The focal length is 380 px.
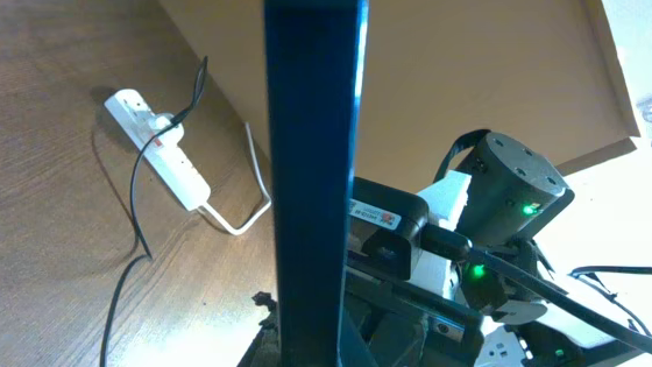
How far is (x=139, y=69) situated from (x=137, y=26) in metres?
0.128

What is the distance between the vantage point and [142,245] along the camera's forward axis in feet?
1.587

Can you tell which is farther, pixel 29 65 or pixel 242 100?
pixel 242 100

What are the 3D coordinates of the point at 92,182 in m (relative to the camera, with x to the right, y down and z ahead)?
(-0.291, -0.001, 0.461)

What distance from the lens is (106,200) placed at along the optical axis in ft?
1.527

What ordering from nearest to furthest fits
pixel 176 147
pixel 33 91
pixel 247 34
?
pixel 33 91
pixel 176 147
pixel 247 34

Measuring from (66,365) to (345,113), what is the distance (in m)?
0.416

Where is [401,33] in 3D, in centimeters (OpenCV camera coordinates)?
(16.8, -33.6, 85.6)

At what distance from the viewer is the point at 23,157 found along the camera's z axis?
1.292 ft

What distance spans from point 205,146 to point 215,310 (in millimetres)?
334

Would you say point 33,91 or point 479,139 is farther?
point 33,91

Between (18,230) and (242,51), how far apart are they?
67.5 centimetres

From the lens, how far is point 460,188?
18.2 centimetres

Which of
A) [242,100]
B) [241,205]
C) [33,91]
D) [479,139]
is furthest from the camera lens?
[242,100]

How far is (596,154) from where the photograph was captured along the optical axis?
3.002ft

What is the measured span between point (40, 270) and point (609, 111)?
1090 millimetres

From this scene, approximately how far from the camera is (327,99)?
0.046m

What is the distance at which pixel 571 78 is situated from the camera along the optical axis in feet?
2.816

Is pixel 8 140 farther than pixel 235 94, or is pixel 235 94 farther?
pixel 235 94

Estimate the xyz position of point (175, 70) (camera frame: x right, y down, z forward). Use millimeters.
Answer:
(-316, -237, 786)

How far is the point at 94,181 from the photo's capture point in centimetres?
46.4

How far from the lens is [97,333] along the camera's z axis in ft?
1.232

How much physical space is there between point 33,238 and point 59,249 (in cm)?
2.7
